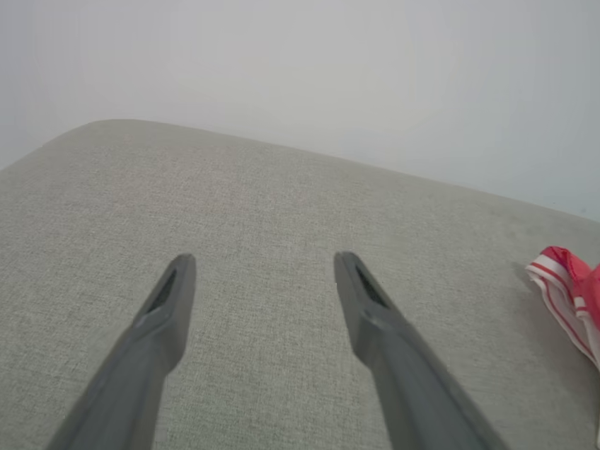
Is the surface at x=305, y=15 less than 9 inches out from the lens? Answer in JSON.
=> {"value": false}
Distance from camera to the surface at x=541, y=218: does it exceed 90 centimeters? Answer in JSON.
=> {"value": false}
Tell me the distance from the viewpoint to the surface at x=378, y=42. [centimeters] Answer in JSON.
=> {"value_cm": 57.1}
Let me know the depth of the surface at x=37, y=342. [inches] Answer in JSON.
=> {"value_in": 7.5}
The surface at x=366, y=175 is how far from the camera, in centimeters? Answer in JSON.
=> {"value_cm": 44.8}
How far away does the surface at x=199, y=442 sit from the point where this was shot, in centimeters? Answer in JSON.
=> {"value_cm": 17.9}
